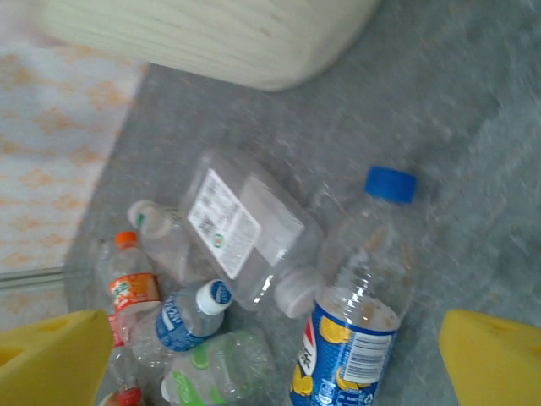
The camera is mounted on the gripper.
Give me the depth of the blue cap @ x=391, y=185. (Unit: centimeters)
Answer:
19.9 centimetres.
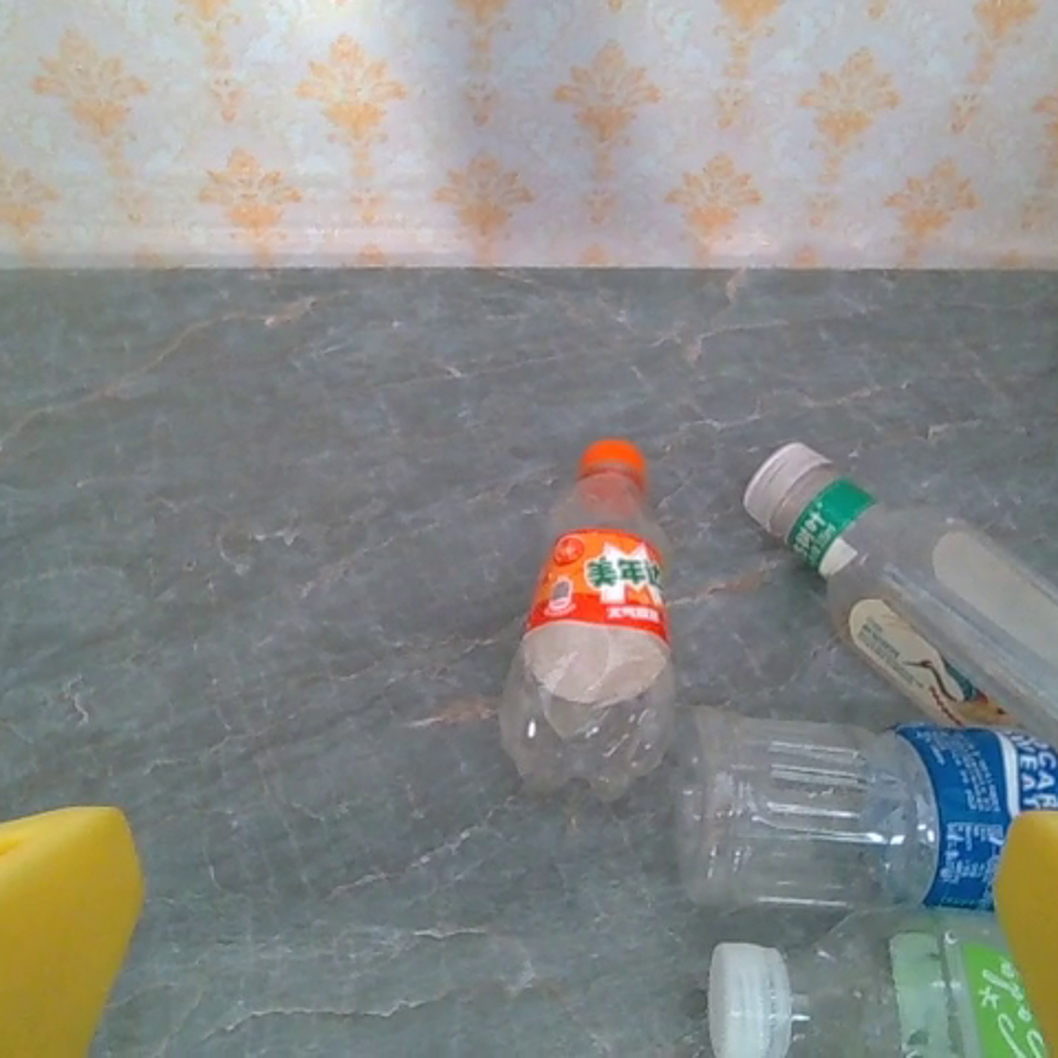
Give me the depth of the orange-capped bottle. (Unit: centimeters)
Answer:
29.4 centimetres.
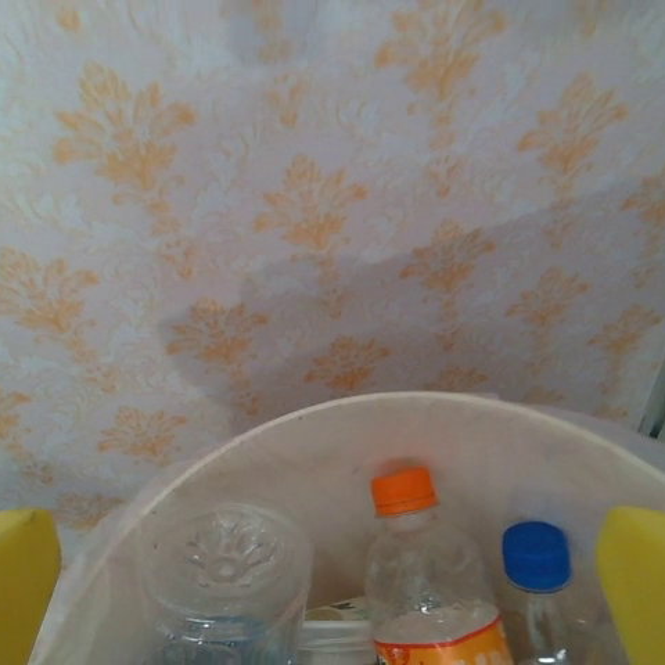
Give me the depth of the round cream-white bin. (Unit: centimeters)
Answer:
24.7 centimetres.
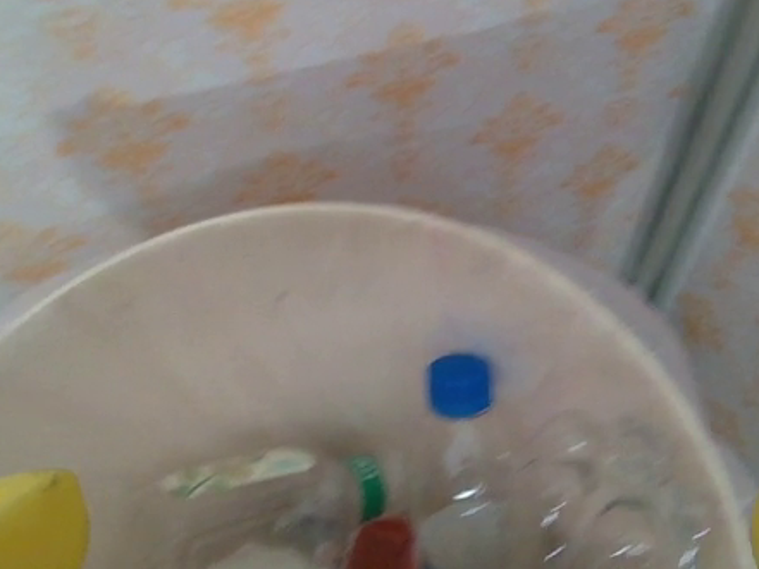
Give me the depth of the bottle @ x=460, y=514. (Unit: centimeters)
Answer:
31.8 centimetres.
